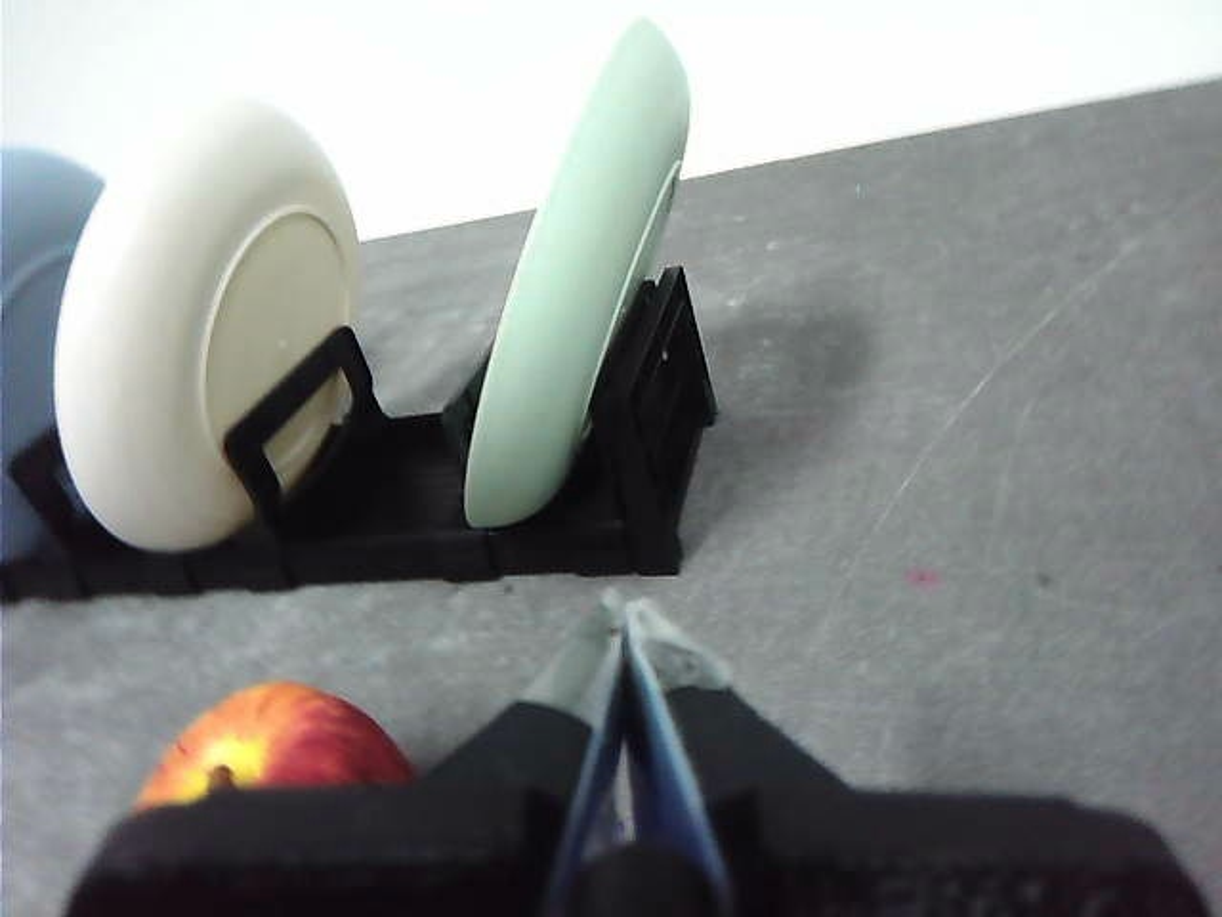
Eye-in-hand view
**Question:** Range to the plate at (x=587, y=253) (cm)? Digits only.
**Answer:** 24.8

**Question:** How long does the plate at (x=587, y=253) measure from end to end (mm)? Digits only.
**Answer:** 174

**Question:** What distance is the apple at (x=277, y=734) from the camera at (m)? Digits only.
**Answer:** 0.223

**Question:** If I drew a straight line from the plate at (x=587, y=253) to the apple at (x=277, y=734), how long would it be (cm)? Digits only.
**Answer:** 15.4

